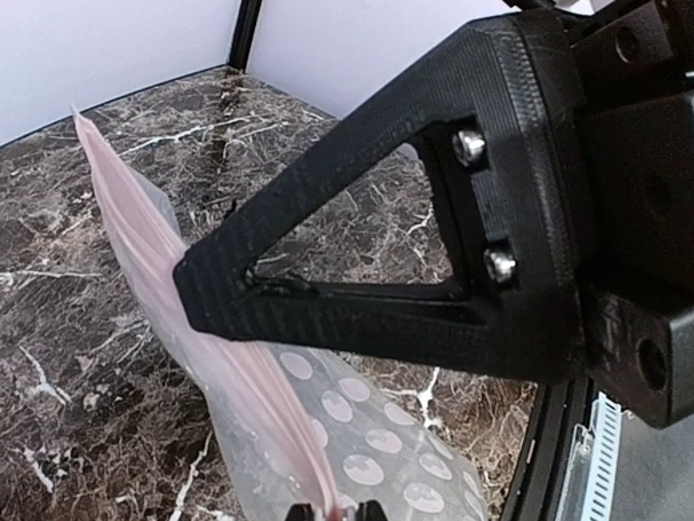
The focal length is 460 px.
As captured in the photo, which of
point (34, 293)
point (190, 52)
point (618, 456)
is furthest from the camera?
point (190, 52)

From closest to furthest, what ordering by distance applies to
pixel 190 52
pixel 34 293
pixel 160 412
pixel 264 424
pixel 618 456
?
pixel 264 424 → pixel 160 412 → pixel 34 293 → pixel 618 456 → pixel 190 52

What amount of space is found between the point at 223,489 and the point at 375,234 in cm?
35.7

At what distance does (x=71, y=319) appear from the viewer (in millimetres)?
346

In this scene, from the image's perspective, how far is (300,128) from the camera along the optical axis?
70.7cm

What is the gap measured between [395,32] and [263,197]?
0.755m

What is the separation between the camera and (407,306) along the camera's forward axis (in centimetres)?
8.8

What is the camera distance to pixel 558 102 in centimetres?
6.7

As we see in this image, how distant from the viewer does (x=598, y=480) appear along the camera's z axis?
15.35 inches

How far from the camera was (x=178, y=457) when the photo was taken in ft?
0.978

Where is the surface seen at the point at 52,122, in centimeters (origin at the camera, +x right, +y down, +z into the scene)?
(-42.5, -20.6, 55.1)

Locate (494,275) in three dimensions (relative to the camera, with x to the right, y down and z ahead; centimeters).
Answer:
(2.5, 0.3, 7.6)

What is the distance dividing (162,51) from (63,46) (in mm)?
203

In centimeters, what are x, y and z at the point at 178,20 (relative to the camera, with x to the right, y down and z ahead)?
(-28.2, -41.0, 67.0)

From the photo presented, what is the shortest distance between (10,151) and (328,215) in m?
0.429

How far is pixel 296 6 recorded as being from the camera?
781 millimetres

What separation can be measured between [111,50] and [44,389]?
52.3 centimetres

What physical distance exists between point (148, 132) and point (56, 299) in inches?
12.19

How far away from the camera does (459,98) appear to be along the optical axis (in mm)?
69

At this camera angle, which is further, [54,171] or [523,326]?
[54,171]

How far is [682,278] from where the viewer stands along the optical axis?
5.2 cm

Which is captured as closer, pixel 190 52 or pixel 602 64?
pixel 602 64

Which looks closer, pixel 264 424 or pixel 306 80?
pixel 264 424
